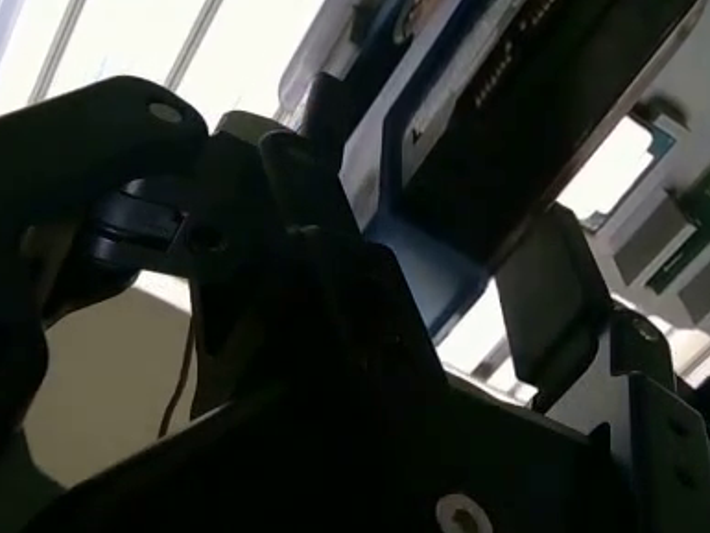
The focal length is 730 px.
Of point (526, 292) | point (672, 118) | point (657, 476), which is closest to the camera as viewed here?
point (657, 476)

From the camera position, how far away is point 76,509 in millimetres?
62

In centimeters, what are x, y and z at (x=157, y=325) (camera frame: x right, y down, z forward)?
(-8.5, 2.5, 32.8)

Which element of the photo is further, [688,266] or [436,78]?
[688,266]

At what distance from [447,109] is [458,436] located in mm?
55

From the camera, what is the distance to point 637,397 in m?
0.093

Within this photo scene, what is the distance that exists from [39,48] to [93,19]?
0.94 inches

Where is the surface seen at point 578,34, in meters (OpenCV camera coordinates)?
(0.031, -0.033, 0.098)

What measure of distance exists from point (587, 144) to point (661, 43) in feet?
0.060

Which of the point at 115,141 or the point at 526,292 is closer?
the point at 115,141

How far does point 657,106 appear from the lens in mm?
251

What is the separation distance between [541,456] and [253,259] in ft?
0.157

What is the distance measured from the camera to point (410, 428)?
2.82 inches

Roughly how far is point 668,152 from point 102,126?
226mm

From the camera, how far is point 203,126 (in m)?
0.106

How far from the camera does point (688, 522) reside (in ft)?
0.250

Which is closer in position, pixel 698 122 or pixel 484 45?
pixel 484 45

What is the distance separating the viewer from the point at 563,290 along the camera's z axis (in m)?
0.129

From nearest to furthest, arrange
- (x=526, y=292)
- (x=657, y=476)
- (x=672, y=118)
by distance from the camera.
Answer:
(x=657, y=476) → (x=526, y=292) → (x=672, y=118)

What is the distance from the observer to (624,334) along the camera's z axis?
114 mm

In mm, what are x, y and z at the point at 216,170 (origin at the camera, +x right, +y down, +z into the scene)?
(-20, -14, 106)

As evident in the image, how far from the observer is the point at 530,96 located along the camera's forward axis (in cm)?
10.4

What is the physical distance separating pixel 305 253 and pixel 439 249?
0.031 metres
